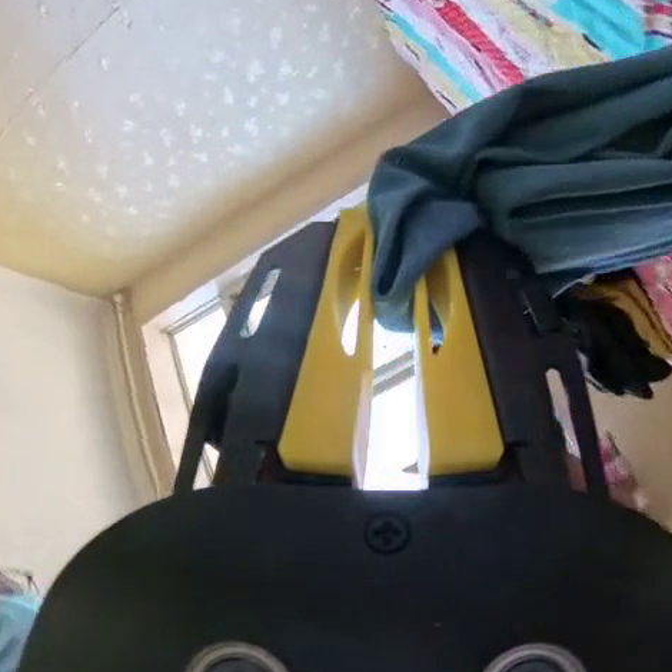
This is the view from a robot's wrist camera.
### Say whether the surface at column 496, row 396 is located less than 0.046 meters from the camera that shot this. Yes or no?
No

### Say whether the surface at column 279, row 188 is located less than 4 meters from the camera that shot this. Yes or no?
Yes

### Say whether the surface at column 225, row 225 is located less than 4 meters from the camera that shot this. Yes or no?
Yes

### Say whether the surface at column 252, row 159 is located less than 0.9 meters from the camera that shot this. Yes or no?
No

### Say whether the surface at column 283, row 185 is located less than 3 meters from the camera that shot this. Yes or no?
Yes

